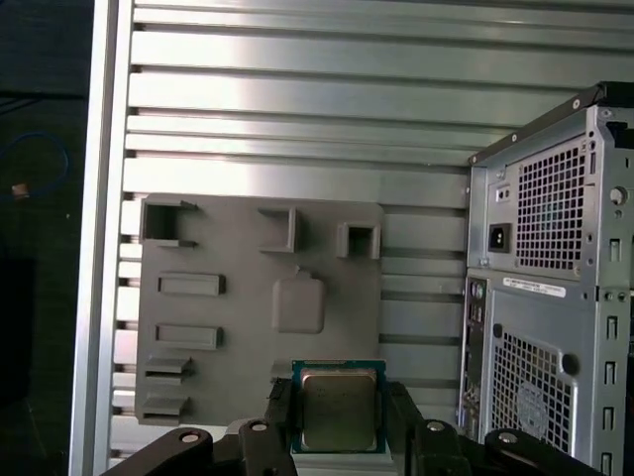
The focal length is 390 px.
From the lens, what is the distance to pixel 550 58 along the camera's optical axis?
1.202ft

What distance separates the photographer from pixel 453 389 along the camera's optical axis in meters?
0.362

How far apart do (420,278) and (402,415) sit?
251 millimetres

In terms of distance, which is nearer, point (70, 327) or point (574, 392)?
point (574, 392)

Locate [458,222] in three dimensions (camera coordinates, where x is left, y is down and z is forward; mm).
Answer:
(-131, -19, 364)

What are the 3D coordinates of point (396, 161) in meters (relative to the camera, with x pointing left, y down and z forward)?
(-0.074, -0.076, 0.364)

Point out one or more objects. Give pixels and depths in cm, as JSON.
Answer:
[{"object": "cpu", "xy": [337, 406], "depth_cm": 15.2}]

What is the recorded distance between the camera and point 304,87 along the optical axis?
0.365 meters

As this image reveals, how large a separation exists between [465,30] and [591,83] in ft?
0.427

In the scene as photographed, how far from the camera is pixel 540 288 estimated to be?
9.28 inches

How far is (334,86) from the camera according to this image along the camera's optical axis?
36.5 cm

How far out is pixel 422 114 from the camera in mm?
365

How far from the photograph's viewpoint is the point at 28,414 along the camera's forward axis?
1.199 m

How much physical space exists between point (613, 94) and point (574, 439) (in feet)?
0.576

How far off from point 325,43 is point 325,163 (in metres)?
0.113

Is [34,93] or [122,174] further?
[34,93]

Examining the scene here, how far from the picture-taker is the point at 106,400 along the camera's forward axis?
36.1 centimetres

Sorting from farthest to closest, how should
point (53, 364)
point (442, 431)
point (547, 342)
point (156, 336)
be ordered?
point (53, 364)
point (156, 336)
point (547, 342)
point (442, 431)
